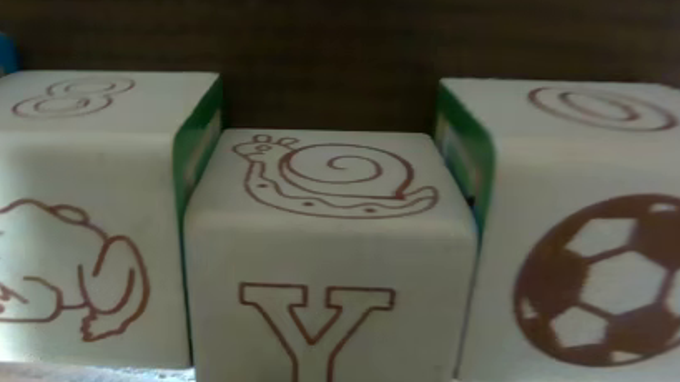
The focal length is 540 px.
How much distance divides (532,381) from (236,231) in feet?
0.12

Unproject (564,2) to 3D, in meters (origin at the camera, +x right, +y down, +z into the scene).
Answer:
(0.029, -0.025, 0.074)

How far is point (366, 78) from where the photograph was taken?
7.7 centimetres

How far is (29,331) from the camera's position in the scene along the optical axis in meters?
0.06

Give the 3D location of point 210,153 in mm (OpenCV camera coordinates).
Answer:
(-16, -5, 67)

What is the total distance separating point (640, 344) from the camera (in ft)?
0.20

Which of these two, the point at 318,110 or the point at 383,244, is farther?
the point at 318,110

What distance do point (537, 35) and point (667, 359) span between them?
4.3 cm

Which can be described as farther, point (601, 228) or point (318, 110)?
point (318, 110)

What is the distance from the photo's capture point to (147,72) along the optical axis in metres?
0.07

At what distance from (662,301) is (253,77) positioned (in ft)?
0.18

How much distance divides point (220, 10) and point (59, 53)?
24 millimetres

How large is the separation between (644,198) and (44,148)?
58mm

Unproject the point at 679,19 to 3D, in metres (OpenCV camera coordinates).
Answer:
(0.044, -0.022, 0.076)

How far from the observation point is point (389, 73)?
0.253ft

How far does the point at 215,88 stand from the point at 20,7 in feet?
0.10

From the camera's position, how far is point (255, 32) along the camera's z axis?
0.07 metres

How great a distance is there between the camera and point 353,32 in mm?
75

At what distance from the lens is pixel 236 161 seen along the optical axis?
6.7cm

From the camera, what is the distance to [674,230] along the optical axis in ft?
0.18
